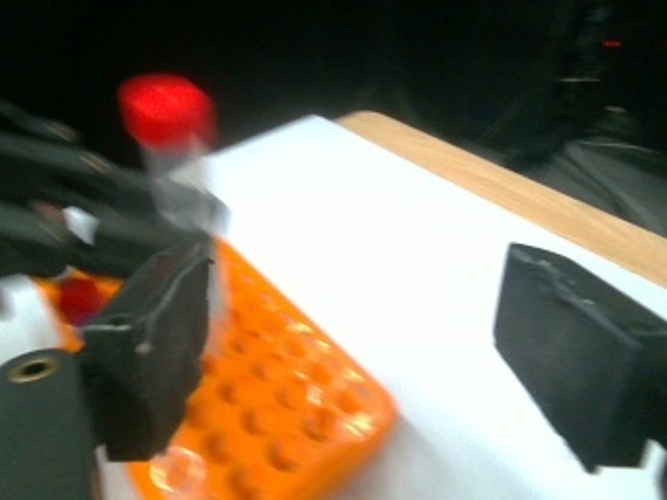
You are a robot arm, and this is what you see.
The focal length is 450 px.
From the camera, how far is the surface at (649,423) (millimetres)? 77mm
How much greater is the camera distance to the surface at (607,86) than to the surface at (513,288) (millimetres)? 1699mm
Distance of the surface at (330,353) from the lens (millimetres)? 260mm
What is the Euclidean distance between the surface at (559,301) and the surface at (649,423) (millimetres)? 24mm
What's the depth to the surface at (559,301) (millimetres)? 89mm
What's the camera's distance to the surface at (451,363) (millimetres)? 313mm
